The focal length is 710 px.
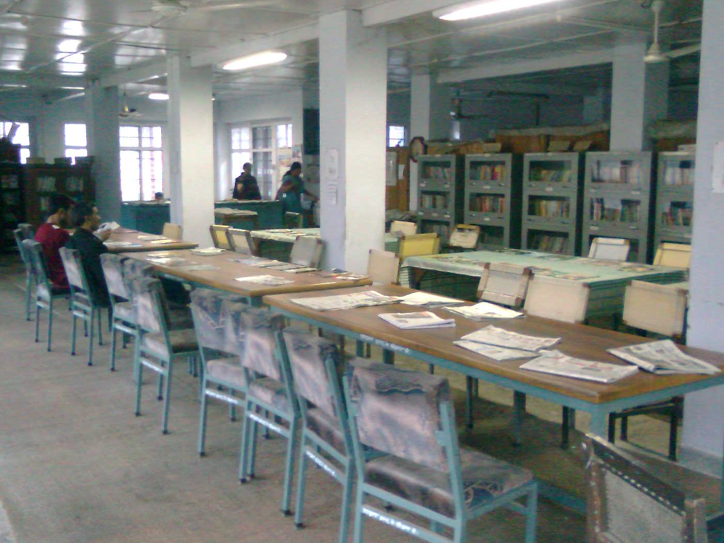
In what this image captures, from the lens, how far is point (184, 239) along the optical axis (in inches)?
378

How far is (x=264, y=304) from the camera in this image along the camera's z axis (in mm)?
4492

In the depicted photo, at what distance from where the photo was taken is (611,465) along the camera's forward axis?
1.74 metres

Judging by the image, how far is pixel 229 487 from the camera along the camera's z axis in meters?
3.47

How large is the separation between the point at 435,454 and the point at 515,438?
2.03 meters

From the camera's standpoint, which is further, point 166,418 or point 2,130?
point 2,130

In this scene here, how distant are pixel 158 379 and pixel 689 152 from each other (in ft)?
19.3

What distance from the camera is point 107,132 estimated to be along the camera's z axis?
1272cm

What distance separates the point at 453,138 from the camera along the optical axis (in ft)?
49.2

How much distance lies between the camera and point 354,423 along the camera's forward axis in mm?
2455

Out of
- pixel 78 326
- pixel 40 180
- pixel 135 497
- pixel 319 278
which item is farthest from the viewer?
pixel 40 180

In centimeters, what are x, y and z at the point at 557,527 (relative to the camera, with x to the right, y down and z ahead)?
(85, 111, 313)

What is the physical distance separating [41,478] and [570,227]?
694 cm

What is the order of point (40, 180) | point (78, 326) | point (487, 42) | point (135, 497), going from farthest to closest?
point (40, 180) > point (487, 42) > point (78, 326) > point (135, 497)

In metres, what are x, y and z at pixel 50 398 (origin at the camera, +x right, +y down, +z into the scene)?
(-2.11, 0.86, 4.81)

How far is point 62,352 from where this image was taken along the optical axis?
19.8ft

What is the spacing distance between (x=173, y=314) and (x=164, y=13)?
206cm

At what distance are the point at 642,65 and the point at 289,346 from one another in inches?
279

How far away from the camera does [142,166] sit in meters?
18.4

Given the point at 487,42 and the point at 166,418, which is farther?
the point at 487,42

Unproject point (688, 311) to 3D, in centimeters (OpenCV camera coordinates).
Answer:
(177, 21, 387)

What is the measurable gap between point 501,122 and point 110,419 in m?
13.0
